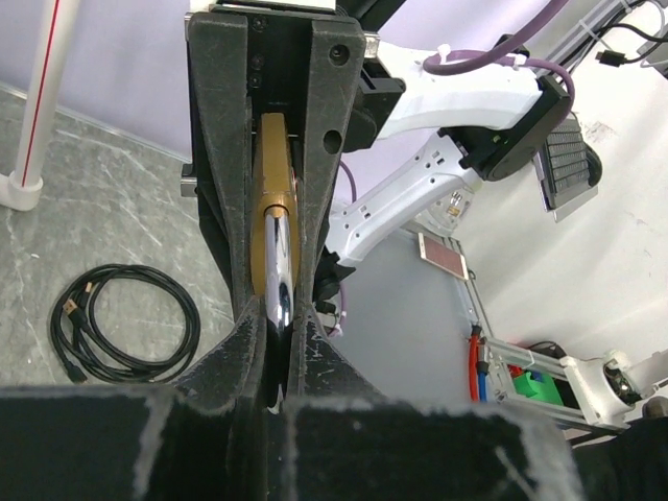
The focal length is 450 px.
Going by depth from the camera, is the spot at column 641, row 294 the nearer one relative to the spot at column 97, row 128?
No
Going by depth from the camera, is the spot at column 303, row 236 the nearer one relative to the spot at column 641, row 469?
Yes
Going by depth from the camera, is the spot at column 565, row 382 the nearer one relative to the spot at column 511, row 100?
No
